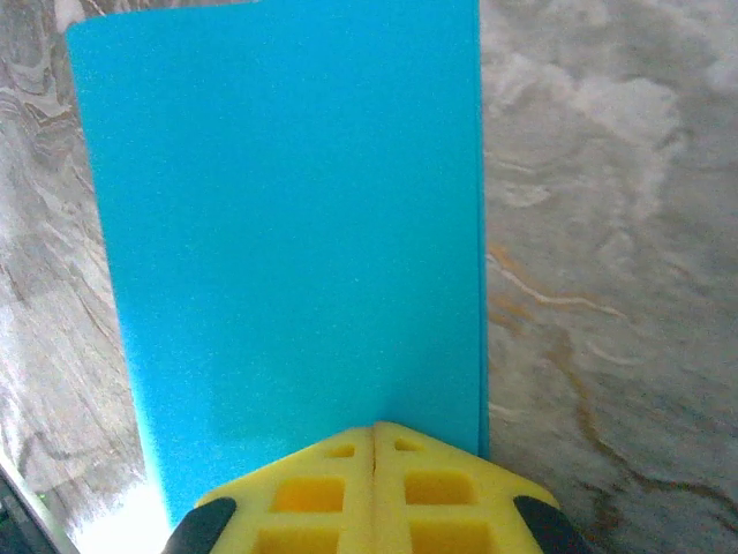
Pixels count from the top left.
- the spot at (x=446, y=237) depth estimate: 7.3 cm
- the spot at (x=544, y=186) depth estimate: 6.4 cm
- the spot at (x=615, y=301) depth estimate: 6.1 cm
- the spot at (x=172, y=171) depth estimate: 9.8 cm
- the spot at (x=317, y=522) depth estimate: 5.9 cm
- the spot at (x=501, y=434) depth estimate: 7.6 cm
